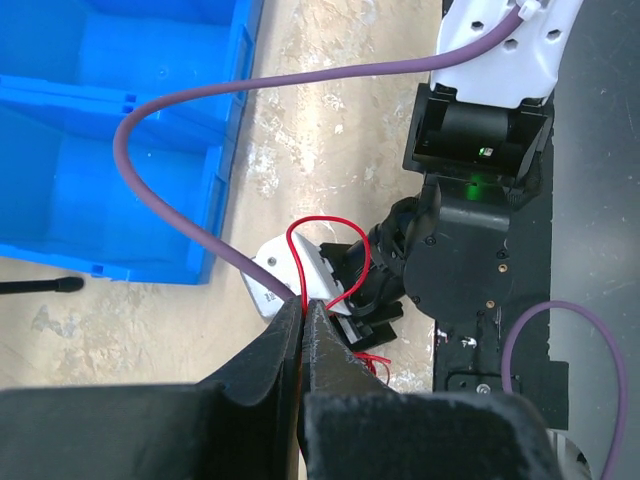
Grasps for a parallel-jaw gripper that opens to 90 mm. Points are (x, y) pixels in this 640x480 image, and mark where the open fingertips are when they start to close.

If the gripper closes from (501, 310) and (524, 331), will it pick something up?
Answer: Yes

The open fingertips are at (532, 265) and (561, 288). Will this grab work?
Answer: No

